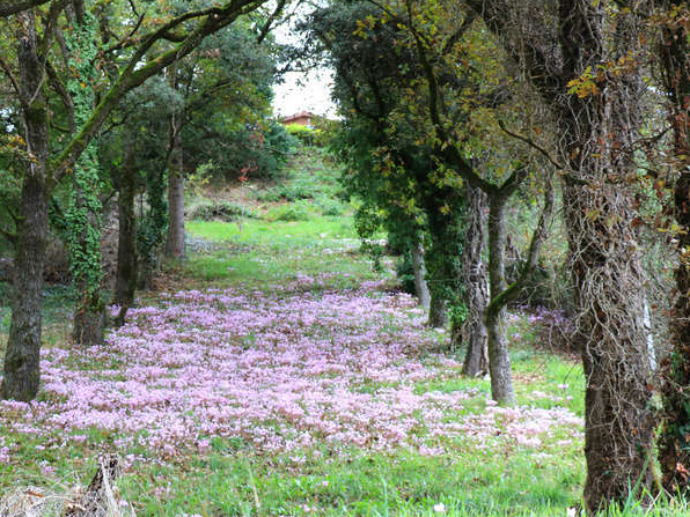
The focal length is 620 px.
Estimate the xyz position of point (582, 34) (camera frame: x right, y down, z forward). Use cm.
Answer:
(204, -193, 543)

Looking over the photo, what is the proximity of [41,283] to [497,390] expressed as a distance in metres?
7.82

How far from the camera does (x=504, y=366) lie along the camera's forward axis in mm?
10557

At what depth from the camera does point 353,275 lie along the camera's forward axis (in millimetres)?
25426

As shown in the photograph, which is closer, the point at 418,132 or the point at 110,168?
the point at 418,132

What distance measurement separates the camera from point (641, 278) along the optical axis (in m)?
5.13

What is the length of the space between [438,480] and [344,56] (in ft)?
35.0

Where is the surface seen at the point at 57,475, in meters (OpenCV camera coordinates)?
(-3.21, 2.43, 6.77)

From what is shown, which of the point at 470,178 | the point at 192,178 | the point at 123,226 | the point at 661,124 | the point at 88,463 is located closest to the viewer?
the point at 661,124

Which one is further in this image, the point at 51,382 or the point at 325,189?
the point at 325,189

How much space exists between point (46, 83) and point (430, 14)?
27.5 ft

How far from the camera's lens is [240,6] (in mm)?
9712

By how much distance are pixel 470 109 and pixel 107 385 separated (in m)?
7.54

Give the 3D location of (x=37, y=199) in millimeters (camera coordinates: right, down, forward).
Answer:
(-4780, -917, 9321)

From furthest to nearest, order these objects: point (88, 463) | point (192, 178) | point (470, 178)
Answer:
1. point (192, 178)
2. point (470, 178)
3. point (88, 463)

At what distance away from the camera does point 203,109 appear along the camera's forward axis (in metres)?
19.6

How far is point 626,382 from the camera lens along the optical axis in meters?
5.11

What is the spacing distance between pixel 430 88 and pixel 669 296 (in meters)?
5.24

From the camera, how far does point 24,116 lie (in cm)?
969

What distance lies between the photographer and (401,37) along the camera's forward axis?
44.0ft

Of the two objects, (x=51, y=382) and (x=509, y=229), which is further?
(x=509, y=229)

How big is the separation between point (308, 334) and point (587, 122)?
38.1ft

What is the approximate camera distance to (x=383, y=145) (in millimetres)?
15479
